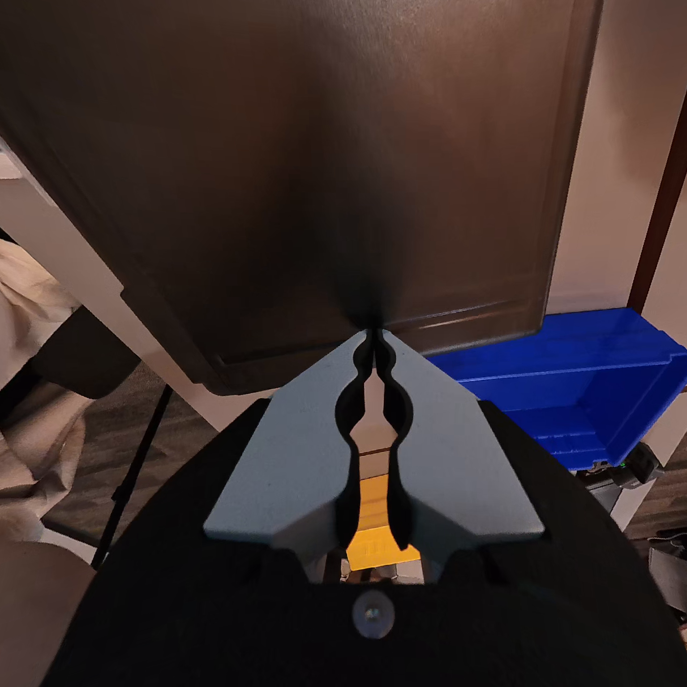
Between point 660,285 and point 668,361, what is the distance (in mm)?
115

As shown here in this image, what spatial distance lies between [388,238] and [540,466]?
85mm

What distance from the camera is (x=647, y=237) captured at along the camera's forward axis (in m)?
0.35

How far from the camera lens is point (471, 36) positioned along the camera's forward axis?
0.09 meters

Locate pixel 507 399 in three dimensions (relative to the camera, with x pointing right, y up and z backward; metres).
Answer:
(0.248, -0.085, -0.517)

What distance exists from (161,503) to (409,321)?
0.11 metres

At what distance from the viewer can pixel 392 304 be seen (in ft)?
0.47

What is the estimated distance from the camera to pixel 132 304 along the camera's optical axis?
0.14 m

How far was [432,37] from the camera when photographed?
91 millimetres

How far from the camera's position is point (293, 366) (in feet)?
0.54

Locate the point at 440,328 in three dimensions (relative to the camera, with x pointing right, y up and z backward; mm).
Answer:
(42, 6, -152)

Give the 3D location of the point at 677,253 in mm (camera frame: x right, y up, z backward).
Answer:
(356, 95, -359)

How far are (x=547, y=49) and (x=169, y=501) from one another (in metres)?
0.14

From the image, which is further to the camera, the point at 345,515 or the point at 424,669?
the point at 345,515

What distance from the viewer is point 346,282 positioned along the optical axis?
0.14m

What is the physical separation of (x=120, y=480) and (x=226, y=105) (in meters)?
2.44

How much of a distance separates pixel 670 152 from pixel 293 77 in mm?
370

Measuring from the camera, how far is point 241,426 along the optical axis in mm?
87

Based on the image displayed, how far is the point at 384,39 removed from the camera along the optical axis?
0.09 m
